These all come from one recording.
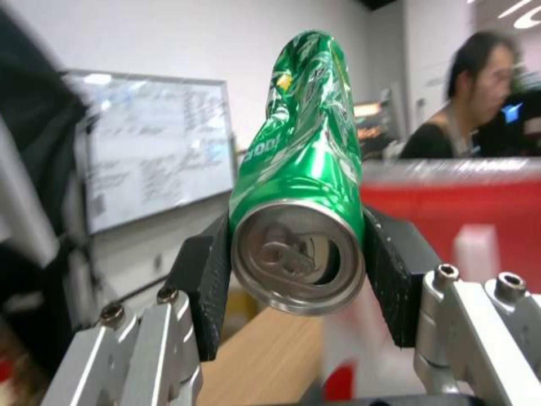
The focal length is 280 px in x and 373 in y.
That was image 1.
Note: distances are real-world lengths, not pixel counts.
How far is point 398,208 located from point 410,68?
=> 18.5 feet.
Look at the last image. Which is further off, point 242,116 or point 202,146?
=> Point 242,116.
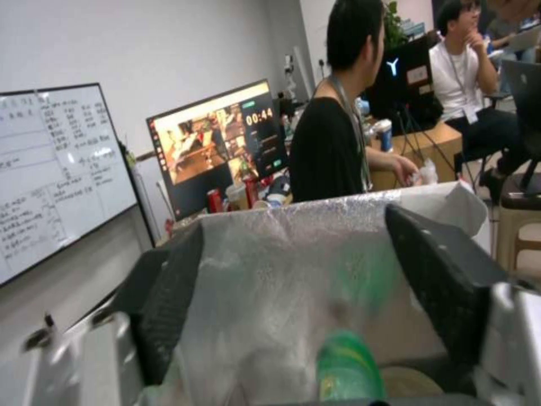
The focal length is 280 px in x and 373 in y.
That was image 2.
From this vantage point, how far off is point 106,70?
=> 8.6 feet.
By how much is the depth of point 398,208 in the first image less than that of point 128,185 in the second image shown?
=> 7.6 feet.
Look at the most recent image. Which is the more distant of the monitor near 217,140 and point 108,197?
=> Point 108,197.
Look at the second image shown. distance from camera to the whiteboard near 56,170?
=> 6.7 feet.
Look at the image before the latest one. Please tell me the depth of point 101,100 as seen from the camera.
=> 6.6 feet.
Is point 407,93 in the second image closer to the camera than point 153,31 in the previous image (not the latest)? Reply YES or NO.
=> YES.
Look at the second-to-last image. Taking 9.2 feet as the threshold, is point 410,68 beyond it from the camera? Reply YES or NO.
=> YES.
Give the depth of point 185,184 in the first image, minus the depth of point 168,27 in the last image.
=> -2.6 feet.
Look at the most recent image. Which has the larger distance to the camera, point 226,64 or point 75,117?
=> Point 226,64.
